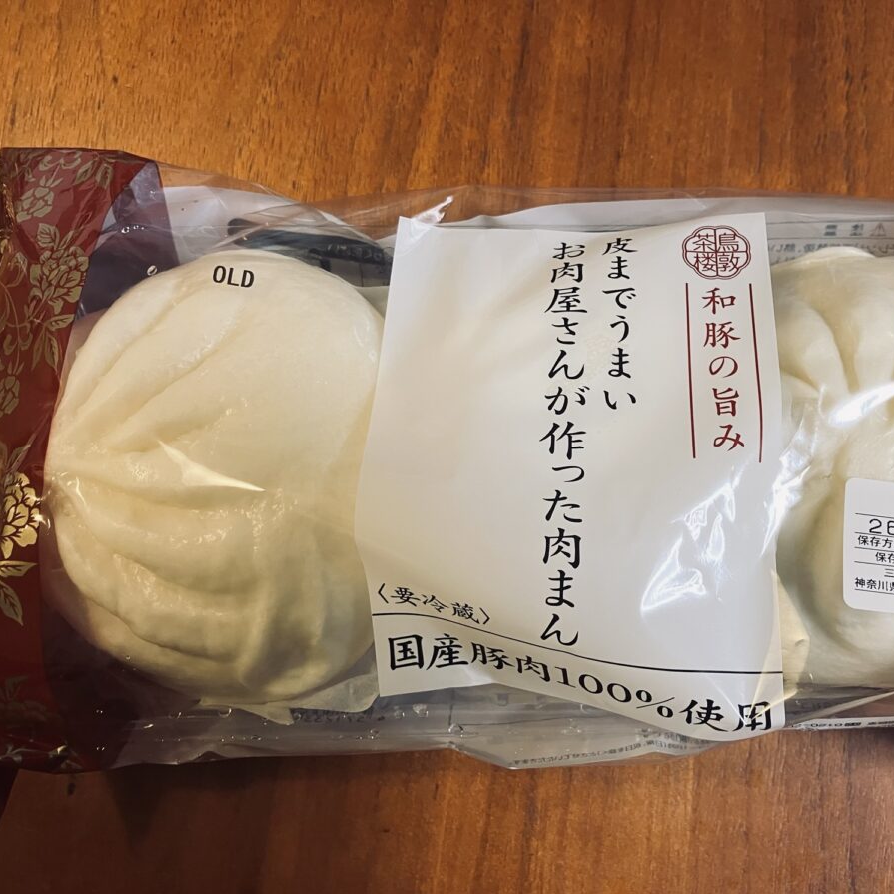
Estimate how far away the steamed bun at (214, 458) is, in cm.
22.2
